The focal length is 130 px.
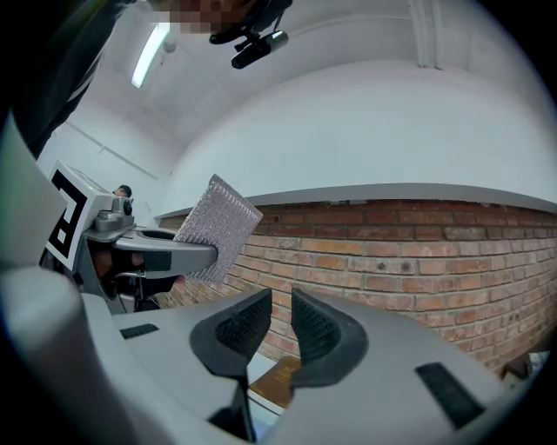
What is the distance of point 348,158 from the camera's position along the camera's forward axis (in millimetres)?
430

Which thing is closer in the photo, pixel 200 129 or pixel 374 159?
pixel 374 159

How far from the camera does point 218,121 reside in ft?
5.714

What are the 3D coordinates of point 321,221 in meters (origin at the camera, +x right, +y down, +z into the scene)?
(0.181, -0.008, 0.550)

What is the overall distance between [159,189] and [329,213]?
314.3 cm

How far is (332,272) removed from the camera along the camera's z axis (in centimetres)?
45.5

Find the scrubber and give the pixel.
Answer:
[219, 229]

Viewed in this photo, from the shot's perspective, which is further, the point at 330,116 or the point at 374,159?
the point at 330,116

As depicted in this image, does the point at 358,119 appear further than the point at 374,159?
Yes

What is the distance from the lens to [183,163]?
1826 mm

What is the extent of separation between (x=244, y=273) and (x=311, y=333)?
627 mm

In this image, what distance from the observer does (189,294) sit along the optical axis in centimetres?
81.7

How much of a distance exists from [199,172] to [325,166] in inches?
47.20

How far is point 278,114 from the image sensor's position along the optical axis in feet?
2.681

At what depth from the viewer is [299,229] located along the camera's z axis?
23.21 inches

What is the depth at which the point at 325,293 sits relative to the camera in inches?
17.08

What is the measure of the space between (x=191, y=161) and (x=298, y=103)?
1610 millimetres

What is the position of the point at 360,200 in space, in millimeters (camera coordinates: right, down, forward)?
(337, -94, 492)
